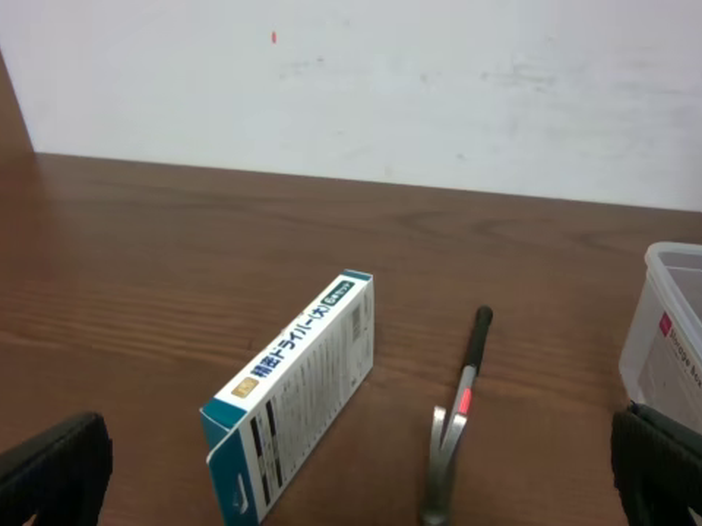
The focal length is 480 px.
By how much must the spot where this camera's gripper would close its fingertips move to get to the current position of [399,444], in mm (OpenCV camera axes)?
(26, 77, 192)

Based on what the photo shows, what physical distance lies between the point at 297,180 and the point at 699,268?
459 mm

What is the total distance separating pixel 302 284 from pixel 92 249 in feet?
0.705

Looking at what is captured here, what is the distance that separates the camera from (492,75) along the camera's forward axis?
1.702ft

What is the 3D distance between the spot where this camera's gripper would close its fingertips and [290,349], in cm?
15.4

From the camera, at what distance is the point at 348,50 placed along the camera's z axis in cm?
53.3

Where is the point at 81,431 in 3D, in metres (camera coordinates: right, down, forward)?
(-0.047, 0.029, 0.084)

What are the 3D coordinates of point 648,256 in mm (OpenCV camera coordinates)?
(185, -4, 285)

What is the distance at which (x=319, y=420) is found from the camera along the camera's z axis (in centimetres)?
28.0

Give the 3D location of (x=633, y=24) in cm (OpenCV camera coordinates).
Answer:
(29.0, -24.5, 46.7)

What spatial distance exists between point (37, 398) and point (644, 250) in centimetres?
55.1

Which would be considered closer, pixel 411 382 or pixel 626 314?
pixel 411 382

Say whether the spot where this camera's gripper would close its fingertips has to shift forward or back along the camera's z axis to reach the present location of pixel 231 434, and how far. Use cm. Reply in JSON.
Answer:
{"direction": "forward", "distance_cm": 10.8}

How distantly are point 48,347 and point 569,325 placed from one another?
1.324 ft

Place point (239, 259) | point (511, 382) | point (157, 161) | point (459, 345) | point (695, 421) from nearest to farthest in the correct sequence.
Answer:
1. point (695, 421)
2. point (511, 382)
3. point (459, 345)
4. point (239, 259)
5. point (157, 161)

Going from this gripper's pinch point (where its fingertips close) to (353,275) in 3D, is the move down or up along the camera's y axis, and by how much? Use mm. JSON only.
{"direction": "up", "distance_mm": 26}

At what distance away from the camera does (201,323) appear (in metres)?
0.381

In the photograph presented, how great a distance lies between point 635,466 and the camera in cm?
8.2

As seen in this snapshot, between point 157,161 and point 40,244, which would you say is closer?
point 40,244

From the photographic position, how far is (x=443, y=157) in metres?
0.582

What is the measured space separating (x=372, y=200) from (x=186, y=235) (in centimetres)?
21.4

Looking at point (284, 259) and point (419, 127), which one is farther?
point (419, 127)

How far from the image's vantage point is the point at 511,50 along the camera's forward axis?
0.501 m

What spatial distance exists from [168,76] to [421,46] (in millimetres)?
310

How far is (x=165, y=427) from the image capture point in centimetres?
29.8

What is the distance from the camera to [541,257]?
47.2 centimetres

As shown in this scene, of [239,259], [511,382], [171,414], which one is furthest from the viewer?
[239,259]
